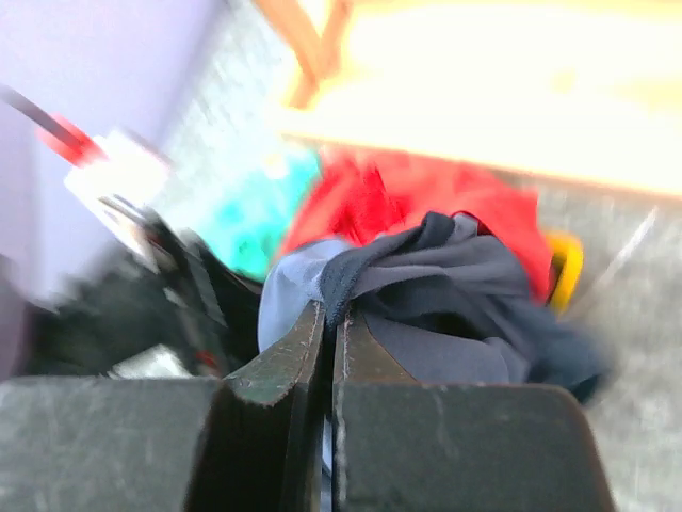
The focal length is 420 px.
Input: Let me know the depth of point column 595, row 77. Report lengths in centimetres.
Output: 43.4 centimetres
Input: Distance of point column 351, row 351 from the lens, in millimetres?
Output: 93 millimetres
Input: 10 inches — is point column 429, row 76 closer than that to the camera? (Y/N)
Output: N
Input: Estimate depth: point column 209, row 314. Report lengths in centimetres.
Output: 23.7 centimetres
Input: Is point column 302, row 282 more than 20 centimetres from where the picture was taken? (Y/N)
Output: N
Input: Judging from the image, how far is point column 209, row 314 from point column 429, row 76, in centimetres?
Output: 42.3 centimetres
